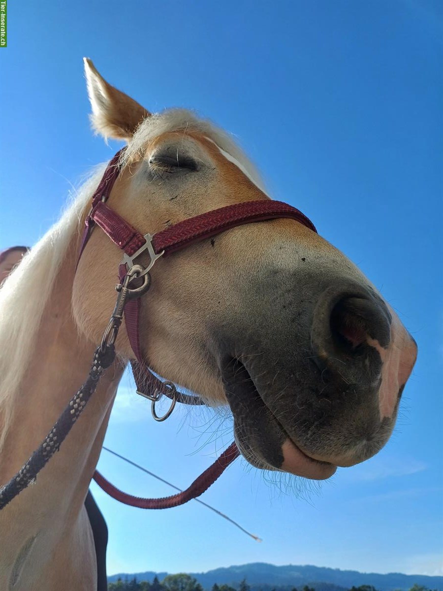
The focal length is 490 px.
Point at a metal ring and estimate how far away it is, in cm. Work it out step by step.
Location: (170, 408)
Edge pixels: (157, 420), (174, 385)
Size in pixels = sqrt((174 - 157)^2 + (420 - 385)^2) = 39 px
Real size ≈ 5.3 cm
Depth = focal length * real size / size in pixels = 490 * 5.3 / 39 = 66.6 cm
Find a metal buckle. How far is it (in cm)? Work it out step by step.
Location: (139, 251)
Edge pixels: (127, 267), (153, 247)
Size in pixels = sqrt((153 - 127)^2 + (267 - 247)^2) = 33 px
Real size ≈ 4.2 cm
Depth = focal length * real size / size in pixels = 490 * 4.2 / 33 = 62.4 cm
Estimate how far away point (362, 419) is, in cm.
48.0
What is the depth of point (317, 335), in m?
0.489
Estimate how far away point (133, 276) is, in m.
0.619
